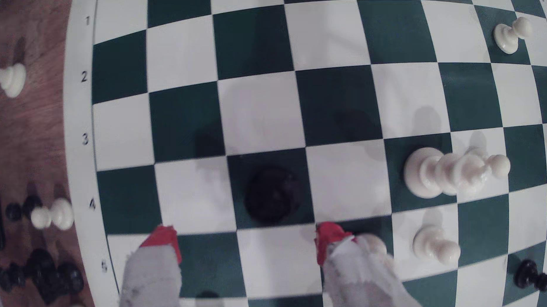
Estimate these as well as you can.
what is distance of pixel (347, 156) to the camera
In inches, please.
6.5 in
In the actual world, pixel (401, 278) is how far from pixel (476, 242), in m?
0.047 m
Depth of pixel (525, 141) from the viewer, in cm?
16.1 cm
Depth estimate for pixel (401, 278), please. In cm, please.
16.3 cm
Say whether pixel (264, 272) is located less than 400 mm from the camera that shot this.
yes
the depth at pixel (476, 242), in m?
0.161 m
